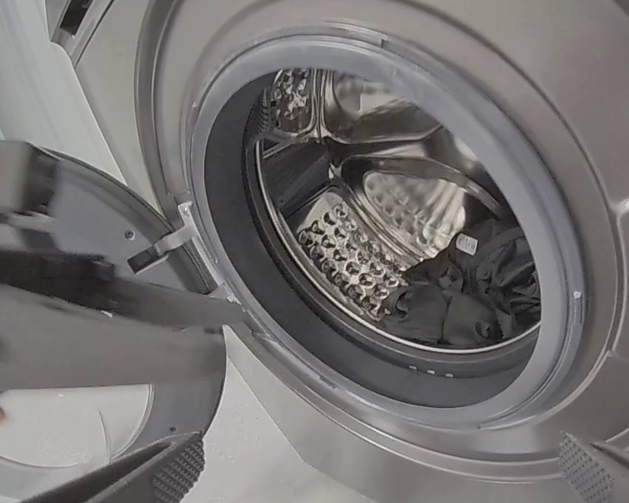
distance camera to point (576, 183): 13.7 cm
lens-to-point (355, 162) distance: 60.4 cm
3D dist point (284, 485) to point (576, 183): 70.9 cm
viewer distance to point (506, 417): 24.2 cm
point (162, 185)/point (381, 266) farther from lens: point (381, 266)
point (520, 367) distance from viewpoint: 26.6 cm
